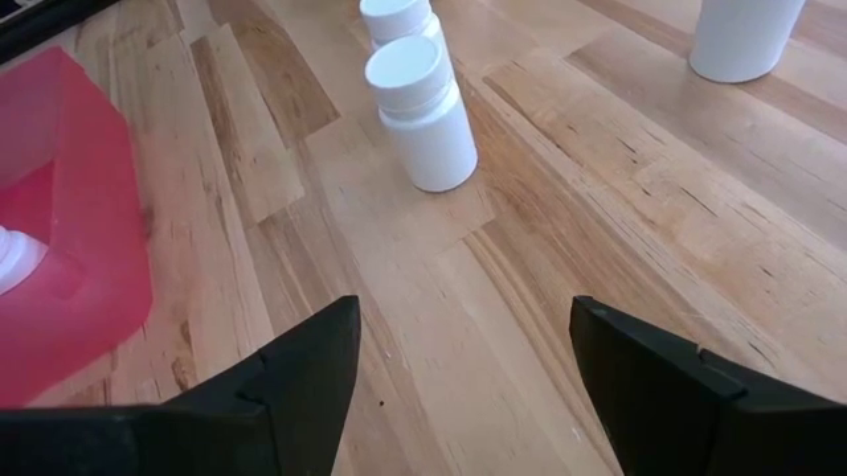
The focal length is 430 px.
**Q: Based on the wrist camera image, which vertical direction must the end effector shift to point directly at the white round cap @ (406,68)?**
up

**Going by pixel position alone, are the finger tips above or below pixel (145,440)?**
above

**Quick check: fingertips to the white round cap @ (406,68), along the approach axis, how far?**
about 10 cm

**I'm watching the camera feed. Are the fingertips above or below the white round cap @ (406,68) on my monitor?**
below

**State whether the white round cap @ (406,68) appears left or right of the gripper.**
left

